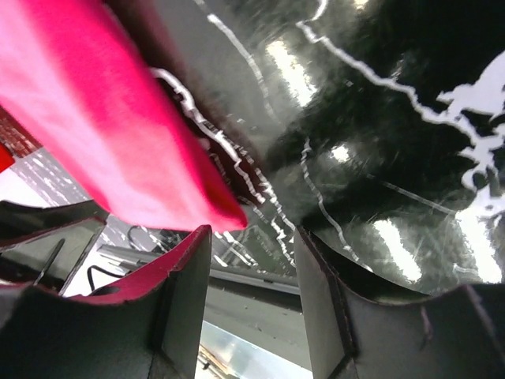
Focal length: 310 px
Prompt: Which side of the fingers is the pink cloth at (77, 86) on, and how far over?
1) right: 8 cm 2) left: 8 cm
Response: 2)

Prompt: What is the forward (approach-axis) distance from the jaw tips to the pink cloth at (77, 86)?
1) 8 cm 2) 4 cm
Response: 2)

